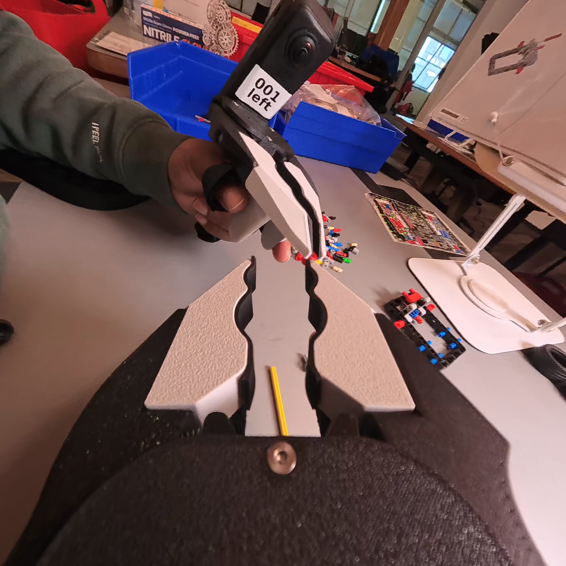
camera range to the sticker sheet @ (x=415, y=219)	20.9 inches
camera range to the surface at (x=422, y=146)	77.4 inches
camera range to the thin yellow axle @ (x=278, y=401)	7.3 inches
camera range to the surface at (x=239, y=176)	6.4 inches
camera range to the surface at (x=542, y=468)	8.7 inches
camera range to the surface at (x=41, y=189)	10.3 inches
